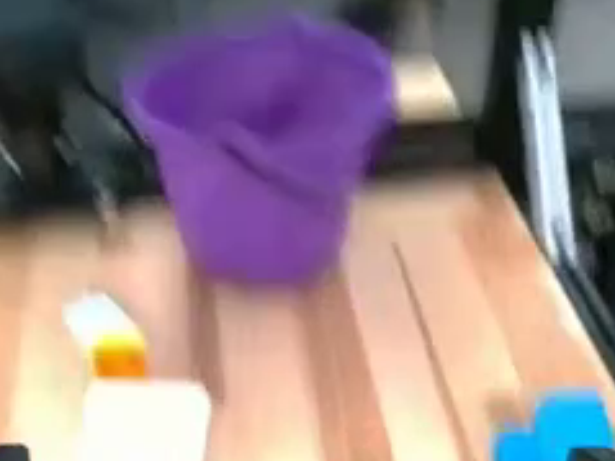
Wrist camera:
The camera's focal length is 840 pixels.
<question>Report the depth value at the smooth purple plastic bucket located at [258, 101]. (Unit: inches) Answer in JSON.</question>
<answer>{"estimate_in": 23.1}</answer>
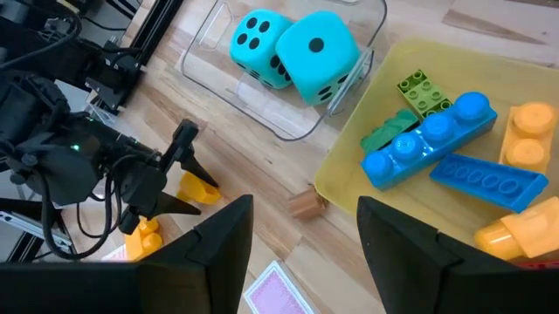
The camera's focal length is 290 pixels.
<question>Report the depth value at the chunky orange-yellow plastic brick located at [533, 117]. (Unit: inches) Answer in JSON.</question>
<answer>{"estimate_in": 8.9}</answer>
